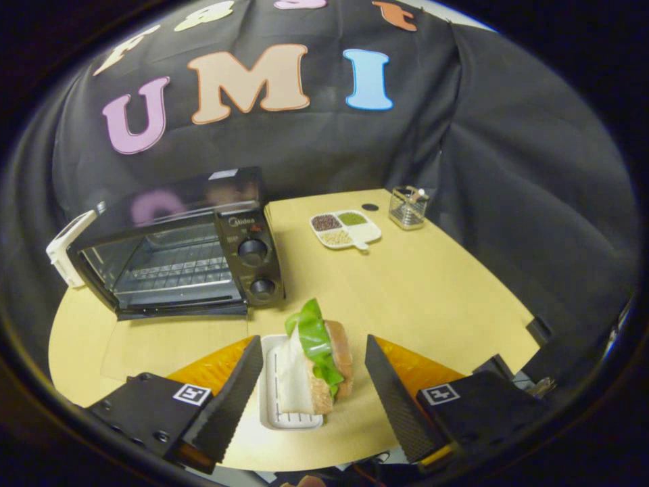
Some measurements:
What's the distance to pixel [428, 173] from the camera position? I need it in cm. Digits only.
83.8
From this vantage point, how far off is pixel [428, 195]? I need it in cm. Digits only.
90.0
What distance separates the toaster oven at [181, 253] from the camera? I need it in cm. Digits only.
40.8
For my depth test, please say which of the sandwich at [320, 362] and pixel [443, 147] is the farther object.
pixel [443, 147]
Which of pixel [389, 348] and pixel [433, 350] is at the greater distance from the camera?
pixel [433, 350]
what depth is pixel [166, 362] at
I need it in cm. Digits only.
22.2
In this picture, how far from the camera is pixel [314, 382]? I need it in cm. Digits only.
13.3
